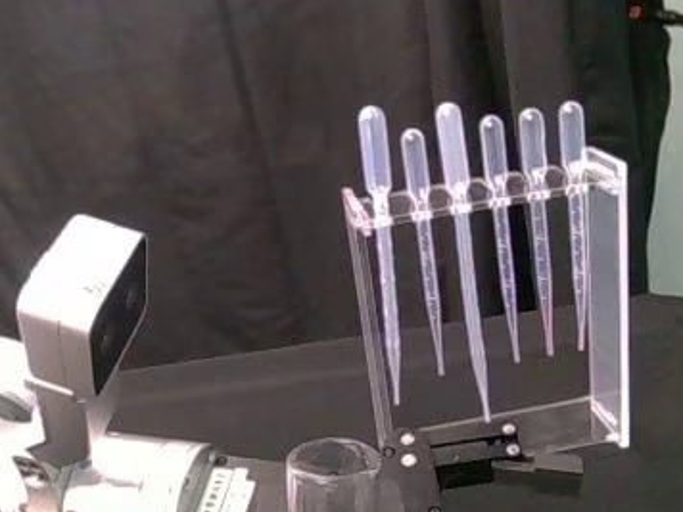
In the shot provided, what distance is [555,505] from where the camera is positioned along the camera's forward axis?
1.519ft

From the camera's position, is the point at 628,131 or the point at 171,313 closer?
the point at 628,131

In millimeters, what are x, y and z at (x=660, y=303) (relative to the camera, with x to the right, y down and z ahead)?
(274, 41, 673)

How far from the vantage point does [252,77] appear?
1.105 m

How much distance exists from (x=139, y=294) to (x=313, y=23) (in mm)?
888

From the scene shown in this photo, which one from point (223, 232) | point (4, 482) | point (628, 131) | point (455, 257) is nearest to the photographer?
point (4, 482)

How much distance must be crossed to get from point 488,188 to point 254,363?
306 mm

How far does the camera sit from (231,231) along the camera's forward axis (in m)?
1.204

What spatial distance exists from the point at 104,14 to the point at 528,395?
867 millimetres

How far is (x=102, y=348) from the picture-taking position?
220mm

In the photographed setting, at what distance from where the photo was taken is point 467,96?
3.025 ft

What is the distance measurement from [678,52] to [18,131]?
1104 mm

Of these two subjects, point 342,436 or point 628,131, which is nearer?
point 342,436

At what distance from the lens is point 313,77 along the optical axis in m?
1.091

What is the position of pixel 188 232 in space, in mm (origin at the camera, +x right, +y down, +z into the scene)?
(-250, -38, 1219)

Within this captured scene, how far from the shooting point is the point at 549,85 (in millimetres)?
750

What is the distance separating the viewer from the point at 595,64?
2.455ft

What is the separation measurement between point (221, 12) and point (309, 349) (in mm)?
609

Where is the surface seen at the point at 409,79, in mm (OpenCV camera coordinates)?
(89, -235, 1007)

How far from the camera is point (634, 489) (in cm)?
46.6

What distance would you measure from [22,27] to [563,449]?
40.33 inches

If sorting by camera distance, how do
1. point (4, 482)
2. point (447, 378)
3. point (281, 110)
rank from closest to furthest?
point (4, 482)
point (447, 378)
point (281, 110)

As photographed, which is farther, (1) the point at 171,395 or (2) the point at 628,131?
(2) the point at 628,131
